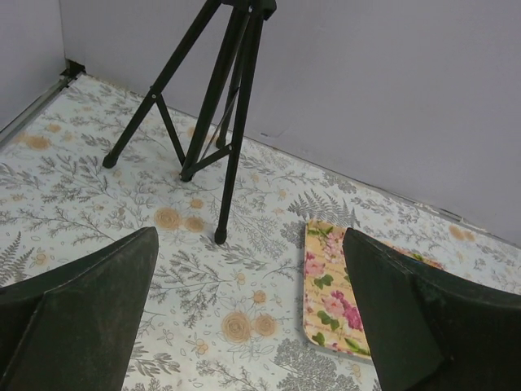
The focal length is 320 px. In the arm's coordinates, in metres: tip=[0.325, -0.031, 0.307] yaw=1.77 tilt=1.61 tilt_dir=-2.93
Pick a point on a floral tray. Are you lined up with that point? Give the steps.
Floral tray: pixel (334, 326)
Where the gripper would land if it went straight down: (153, 376)
Offset right in the image ≈ 0.239 m
Offset up in the image ≈ 0.084 m
Image right, in the arm's axes = (cos(yaw), sin(yaw)) = (cos(1.77), sin(1.77)) = (-0.198, 0.980)
Image up, in the arm's axes = (-sin(yaw), cos(yaw)) = (-0.980, -0.198)
Move = offset right × image right + offset up × image up = 0.239 × (-0.198, 0.980) + 0.084 × (-0.980, -0.198) = (-0.130, 0.218) m
Target = tip + move = (0.325, -0.031) + (-0.130, 0.218) = (0.195, 0.187) m
Distance to move = √((-0.130)² + 0.218²) = 0.254 m
Lined up (within 0.02 m)? 0.254 ≥ 0.02, so no
